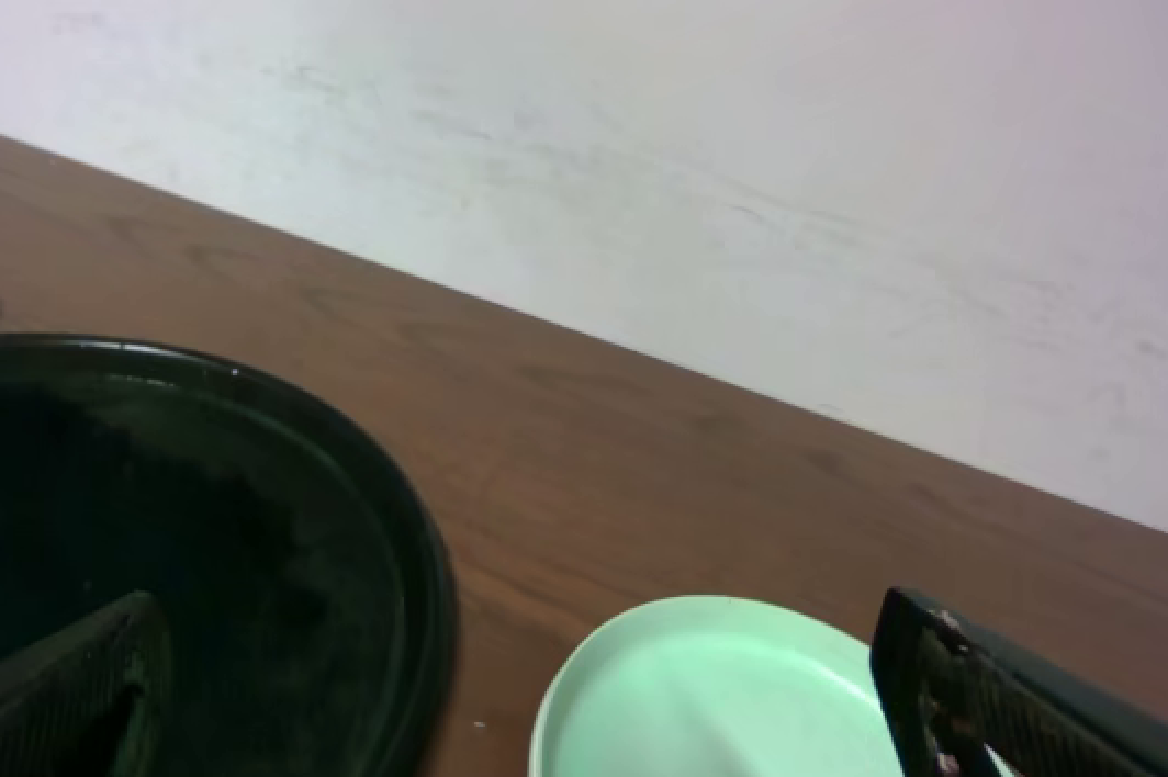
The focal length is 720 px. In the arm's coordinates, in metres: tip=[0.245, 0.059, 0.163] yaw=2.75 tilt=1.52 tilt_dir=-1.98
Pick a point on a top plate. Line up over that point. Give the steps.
Top plate: at (734, 703)
Where the gripper would land: below the picture
Gap right in the picture ≈ 0.132 m
Gap up in the picture ≈ 0.142 m
Picture right, in the arm's axes = (cos(yaw), sin(yaw)) = (cos(2.75), sin(2.75)) = (-0.924, 0.382)
Picture up, in the arm's axes = (-sin(yaw), cos(yaw)) = (-0.382, -0.924)
Move = gap right × picture right + gap up × picture up = 0.132 × (-0.924, 0.382) + 0.142 × (-0.382, -0.924) = (-0.176, -0.081) m
New position = tip + move = (0.245, 0.059) + (-0.176, -0.081) = (0.069, -0.022) m
Length of the move = √((-0.176)² + (-0.081)²) = 0.194 m
Lined up already (within 0.02 m)? 0.194 ≥ 0.02, so no
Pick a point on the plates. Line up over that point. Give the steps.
Plates: at (545, 736)
Where the gripper would land: below the picture
Gap right in the picture ≈ 0.044 m
Gap up in the picture ≈ 0.104 m
Picture right, in the arm's axes = (cos(yaw), sin(yaw)) = (cos(2.75), sin(2.75)) = (-0.924, 0.382)
Picture up, in the arm's axes = (-sin(yaw), cos(yaw)) = (-0.382, -0.924)
Move = gap right × picture right + gap up × picture up = 0.044 × (-0.924, 0.382) + 0.104 × (-0.382, -0.924) = (-0.080, -0.079) m
New position = tip + move = (0.245, 0.059) + (-0.080, -0.079) = (0.165, -0.020) m
Length of the move = √((-0.080)² + (-0.079)²) = 0.112 m
Lined up already (within 0.02 m)? 0.112 ≥ 0.02, so no
